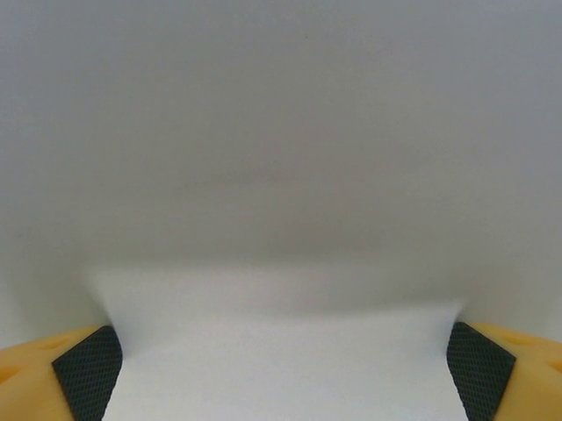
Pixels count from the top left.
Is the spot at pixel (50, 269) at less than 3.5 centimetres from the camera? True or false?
false

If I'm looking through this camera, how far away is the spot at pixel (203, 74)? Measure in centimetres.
6.7

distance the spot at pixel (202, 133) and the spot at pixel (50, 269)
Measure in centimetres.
5.3

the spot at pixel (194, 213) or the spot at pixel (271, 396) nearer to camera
spot at pixel (194, 213)

